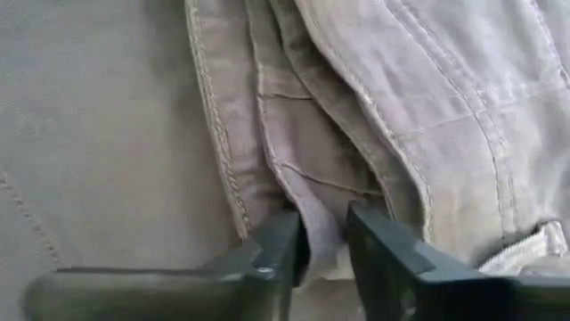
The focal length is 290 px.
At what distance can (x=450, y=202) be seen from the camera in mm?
106

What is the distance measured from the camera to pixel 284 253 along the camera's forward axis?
68 millimetres

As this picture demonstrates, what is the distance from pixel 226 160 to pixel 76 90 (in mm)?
63

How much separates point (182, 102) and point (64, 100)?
42mm

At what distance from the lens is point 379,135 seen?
105 millimetres

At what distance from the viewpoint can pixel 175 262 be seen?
0.111 metres

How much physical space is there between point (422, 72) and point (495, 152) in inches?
1.68

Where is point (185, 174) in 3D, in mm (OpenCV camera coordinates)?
(-41, 5, 115)

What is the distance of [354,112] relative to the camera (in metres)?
0.109

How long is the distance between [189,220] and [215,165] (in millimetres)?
24

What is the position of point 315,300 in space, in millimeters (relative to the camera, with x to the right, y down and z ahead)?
(11, 55, 115)

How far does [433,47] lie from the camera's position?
0.114 m

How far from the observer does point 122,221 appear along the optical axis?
108mm

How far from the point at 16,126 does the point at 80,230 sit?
0.043 meters

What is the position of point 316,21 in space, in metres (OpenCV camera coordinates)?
(0.011, -0.052, 0.106)

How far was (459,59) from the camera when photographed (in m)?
0.115

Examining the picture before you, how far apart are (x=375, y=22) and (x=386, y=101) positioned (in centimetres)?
3.2

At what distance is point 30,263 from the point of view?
0.325ft
